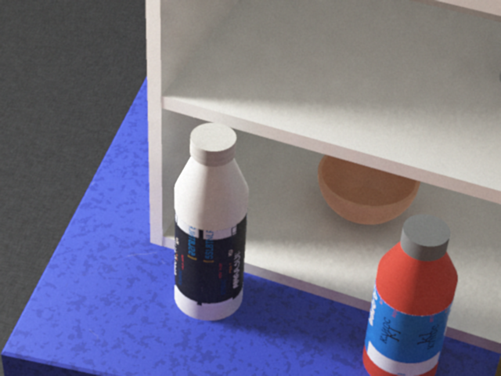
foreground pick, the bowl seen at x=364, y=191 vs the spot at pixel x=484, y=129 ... The spot at pixel x=484, y=129
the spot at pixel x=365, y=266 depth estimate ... 83.2 cm
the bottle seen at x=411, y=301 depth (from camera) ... 70.0 cm
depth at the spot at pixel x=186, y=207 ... 73.3 cm
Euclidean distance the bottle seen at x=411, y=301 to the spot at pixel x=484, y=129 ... 13.5 cm
